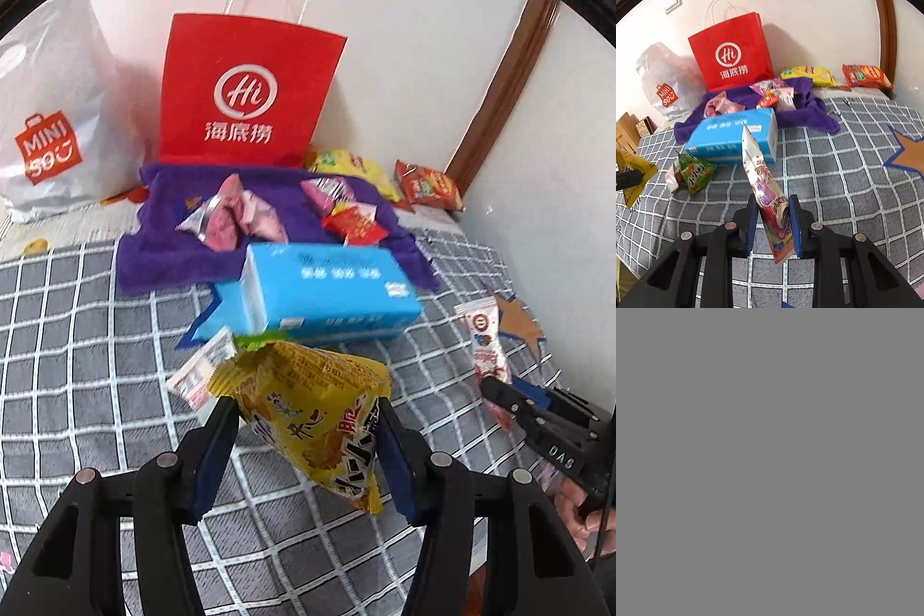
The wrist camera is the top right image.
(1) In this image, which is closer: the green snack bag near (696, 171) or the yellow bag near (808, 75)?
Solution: the green snack bag
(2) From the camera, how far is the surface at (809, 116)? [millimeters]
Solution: about 265 mm
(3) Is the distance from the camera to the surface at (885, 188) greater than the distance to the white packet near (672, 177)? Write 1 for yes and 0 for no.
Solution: 0
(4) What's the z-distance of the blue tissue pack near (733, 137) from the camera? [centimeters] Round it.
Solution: about 21 cm
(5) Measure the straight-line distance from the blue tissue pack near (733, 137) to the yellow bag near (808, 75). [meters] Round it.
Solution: about 0.35 m
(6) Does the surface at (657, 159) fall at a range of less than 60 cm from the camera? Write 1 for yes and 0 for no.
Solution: 1
